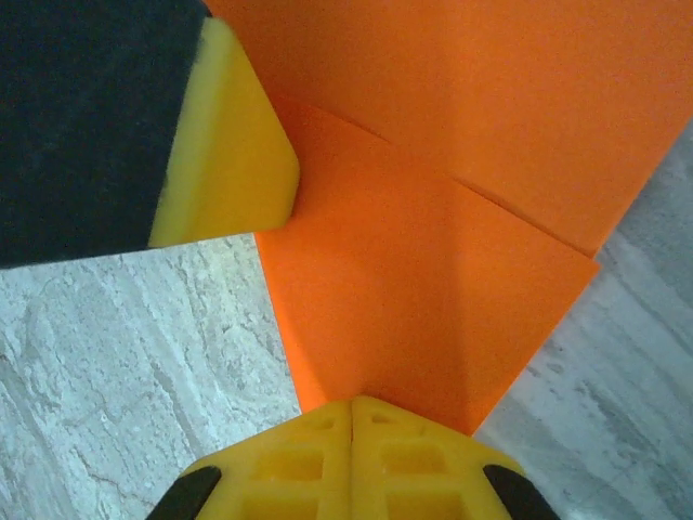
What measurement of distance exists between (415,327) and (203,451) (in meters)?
0.079

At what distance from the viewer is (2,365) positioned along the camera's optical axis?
0.564ft

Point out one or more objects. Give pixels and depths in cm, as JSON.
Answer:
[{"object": "paper", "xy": [433, 271], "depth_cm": 8.2}]

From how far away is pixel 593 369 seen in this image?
0.073 metres

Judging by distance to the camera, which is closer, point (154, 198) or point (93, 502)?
point (154, 198)

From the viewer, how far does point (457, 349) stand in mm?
81

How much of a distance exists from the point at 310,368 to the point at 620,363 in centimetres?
6.2

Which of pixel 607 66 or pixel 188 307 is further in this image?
pixel 188 307

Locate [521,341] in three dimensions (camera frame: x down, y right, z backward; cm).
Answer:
(1.5, 3.2, -7.7)

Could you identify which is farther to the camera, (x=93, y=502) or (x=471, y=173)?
(x=93, y=502)

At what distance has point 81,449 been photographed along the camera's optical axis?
15.2 cm

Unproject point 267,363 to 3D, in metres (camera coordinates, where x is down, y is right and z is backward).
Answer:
(0.026, -0.020, -0.106)

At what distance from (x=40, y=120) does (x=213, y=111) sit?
22 mm

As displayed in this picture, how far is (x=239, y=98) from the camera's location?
6.7 centimetres

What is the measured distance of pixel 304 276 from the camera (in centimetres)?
9.5

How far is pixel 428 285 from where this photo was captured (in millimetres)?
83

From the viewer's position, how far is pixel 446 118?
0.078m

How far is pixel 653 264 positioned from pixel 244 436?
0.331ft
